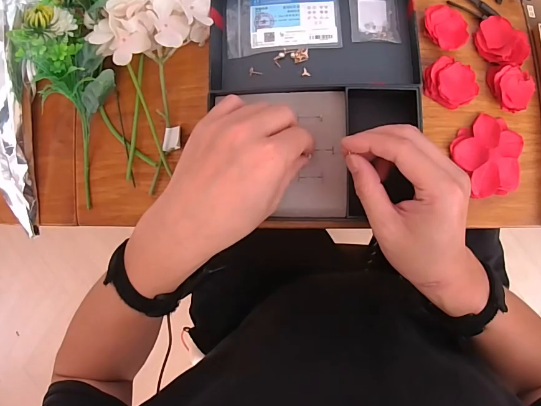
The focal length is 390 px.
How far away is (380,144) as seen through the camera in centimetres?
26.4

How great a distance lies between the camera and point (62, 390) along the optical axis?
0.299 metres

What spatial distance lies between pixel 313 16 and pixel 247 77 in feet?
0.315

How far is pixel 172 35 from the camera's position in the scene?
0.313 meters

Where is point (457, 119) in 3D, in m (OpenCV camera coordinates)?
(0.189, -0.085, 0.350)

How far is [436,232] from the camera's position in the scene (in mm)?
254

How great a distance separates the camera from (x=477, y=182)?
0.343 m

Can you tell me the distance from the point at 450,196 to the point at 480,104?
6.72 inches

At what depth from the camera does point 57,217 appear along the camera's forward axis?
44.2 cm

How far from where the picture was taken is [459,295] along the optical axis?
289 millimetres

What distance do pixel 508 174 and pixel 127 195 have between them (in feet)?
1.358

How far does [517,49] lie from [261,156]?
0.967ft

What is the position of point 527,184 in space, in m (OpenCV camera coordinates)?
(0.269, -0.021, 0.336)

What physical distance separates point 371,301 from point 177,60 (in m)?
0.331

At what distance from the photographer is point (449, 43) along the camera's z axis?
1.085ft

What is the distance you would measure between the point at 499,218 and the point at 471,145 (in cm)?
8.2

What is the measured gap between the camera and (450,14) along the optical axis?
0.327 meters

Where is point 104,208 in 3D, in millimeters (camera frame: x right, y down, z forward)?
(-198, 5, 428)
